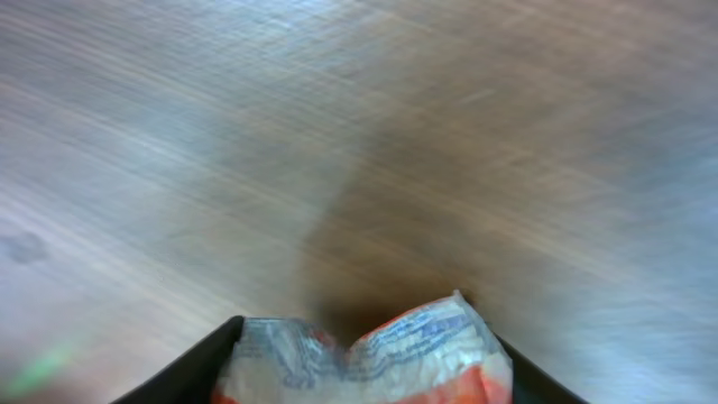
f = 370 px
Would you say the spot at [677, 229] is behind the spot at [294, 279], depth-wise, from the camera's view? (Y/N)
N
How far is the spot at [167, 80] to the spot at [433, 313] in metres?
approx. 0.090 metres
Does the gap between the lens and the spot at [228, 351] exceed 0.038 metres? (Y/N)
Y
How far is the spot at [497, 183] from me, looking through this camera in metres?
approx. 0.080 metres
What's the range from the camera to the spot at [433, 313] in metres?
approx. 0.088 metres
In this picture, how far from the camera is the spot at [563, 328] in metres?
approx. 0.090 metres
